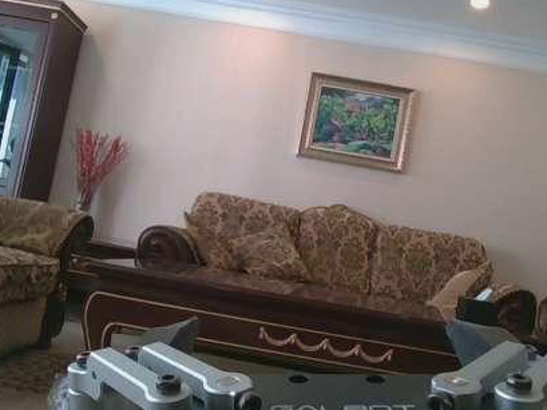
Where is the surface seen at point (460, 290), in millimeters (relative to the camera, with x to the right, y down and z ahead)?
(1097, 502, 3011)

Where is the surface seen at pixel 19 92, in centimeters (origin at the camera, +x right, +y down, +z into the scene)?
(-179.3, -79.5, 377.9)

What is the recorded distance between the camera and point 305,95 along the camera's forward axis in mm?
3983

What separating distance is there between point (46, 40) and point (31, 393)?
2662mm

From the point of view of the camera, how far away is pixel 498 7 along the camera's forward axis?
350.7cm

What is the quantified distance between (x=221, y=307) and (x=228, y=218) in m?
1.84

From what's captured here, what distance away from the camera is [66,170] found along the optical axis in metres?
4.06

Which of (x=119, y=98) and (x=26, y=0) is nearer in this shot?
(x=26, y=0)

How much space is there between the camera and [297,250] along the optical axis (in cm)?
356.4

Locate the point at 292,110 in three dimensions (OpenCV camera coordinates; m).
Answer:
(0.145, -0.720, 3.983)

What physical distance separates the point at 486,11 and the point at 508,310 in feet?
6.88

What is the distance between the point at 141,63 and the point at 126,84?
20.1 cm

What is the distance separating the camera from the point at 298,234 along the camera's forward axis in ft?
11.85

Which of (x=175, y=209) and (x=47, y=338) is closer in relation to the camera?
(x=47, y=338)

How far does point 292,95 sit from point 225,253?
1423 mm

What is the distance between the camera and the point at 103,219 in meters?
3.98

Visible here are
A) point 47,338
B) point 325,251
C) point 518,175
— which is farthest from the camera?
point 518,175

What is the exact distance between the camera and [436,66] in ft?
12.93

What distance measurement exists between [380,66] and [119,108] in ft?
6.63

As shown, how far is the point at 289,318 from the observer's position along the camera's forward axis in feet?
5.83

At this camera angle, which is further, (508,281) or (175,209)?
(175,209)

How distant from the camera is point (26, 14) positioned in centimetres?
371.1

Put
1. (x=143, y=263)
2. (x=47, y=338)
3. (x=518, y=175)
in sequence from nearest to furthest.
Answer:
(x=143, y=263)
(x=47, y=338)
(x=518, y=175)
